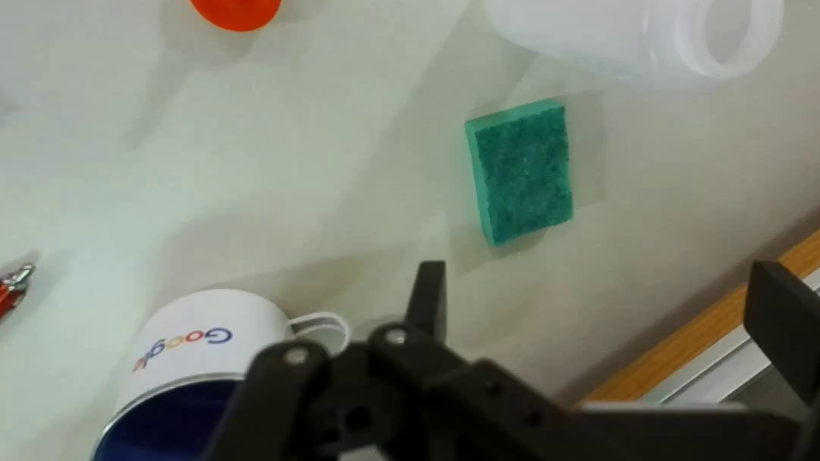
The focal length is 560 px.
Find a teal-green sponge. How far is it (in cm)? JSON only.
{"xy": [517, 136], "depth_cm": 33.4}
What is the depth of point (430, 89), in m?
0.32
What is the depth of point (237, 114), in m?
0.29
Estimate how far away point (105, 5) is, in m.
0.25
